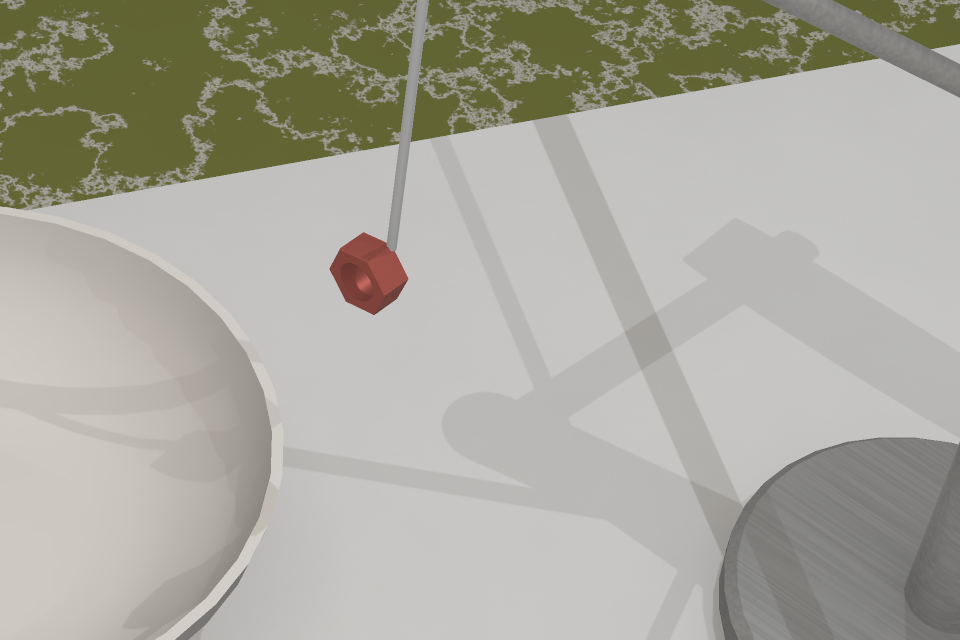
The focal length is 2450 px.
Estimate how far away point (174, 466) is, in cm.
66.6
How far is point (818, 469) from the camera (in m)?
0.69
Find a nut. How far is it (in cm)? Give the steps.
Pixel: (368, 273)
Endpoints: (347, 243), (388, 303)
Apparent size = √((388 − 347)² + (303 − 243)²) = 73 px
Actual size ≈ 1.7 cm
Depth = focal length × actual size / apparent size = 2450 × 1.7 / 73 = 57.1 cm
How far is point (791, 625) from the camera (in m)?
0.65
